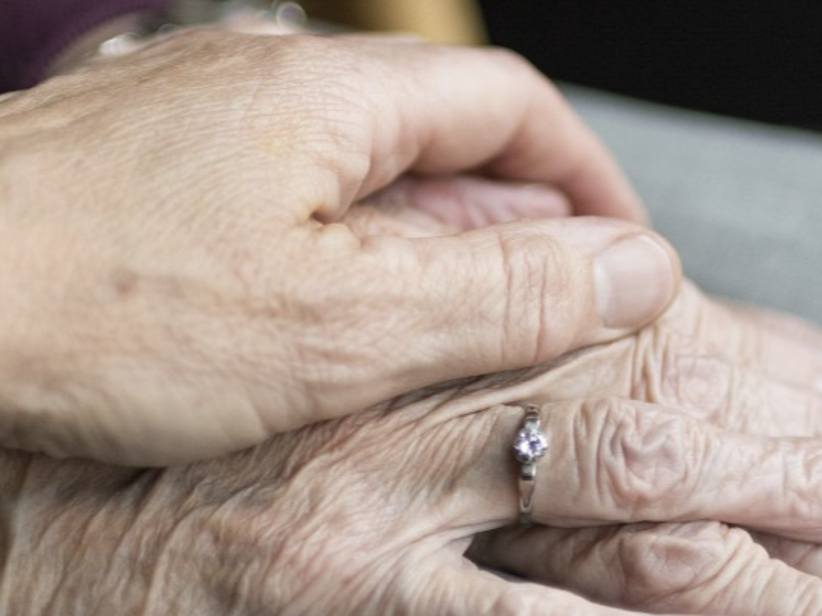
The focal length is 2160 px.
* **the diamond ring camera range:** 322 mm
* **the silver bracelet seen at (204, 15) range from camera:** 427 mm
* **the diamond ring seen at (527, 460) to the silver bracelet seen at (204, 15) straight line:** 144 mm
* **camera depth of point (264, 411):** 315 mm
